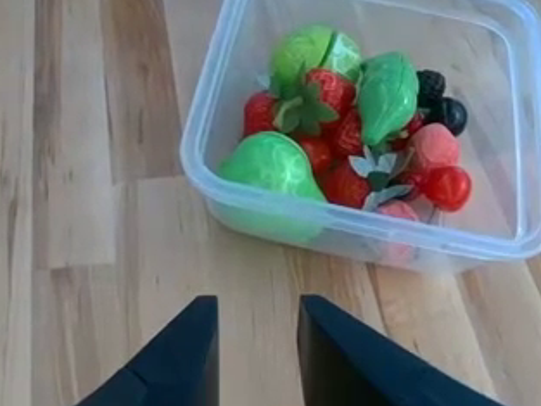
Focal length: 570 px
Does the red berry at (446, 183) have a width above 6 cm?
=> no
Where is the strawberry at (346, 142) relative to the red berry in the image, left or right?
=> left
